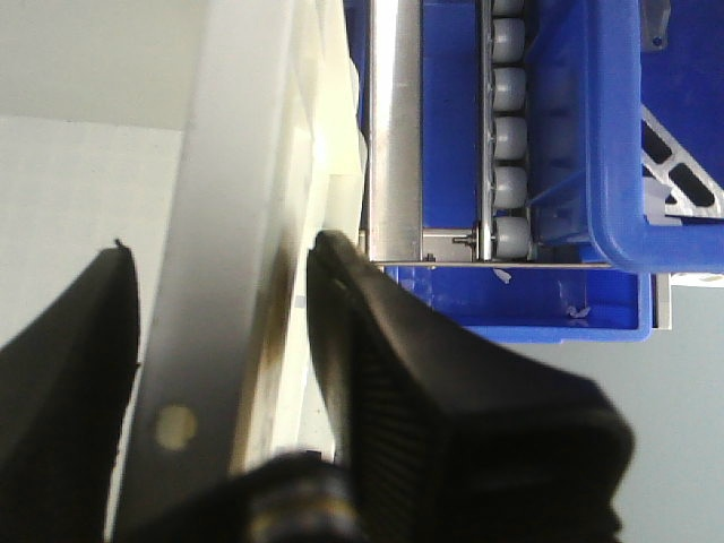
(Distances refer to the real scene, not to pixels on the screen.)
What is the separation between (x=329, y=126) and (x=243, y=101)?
0.308 ft

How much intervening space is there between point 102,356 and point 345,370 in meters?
0.040

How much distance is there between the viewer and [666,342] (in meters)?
1.030

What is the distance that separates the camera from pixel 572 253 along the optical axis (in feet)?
1.131

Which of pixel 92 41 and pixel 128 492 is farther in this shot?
pixel 92 41

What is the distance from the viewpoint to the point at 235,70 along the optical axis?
93mm

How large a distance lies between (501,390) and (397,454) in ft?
0.058

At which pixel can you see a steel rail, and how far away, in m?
[390, 126], 0.364 m

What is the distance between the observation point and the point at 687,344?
102.1 centimetres

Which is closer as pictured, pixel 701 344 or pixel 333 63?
pixel 333 63

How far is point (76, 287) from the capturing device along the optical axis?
9.6 cm

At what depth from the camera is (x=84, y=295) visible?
9.3 cm

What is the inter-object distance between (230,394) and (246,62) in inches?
2.11

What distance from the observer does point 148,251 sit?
322 mm

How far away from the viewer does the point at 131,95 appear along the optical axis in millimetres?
269

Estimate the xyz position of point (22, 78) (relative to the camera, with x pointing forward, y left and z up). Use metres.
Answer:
(0.254, 0.151, 0.078)

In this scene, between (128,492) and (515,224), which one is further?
(515,224)

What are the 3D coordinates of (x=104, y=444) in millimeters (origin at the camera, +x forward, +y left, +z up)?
(94, 42, -32)
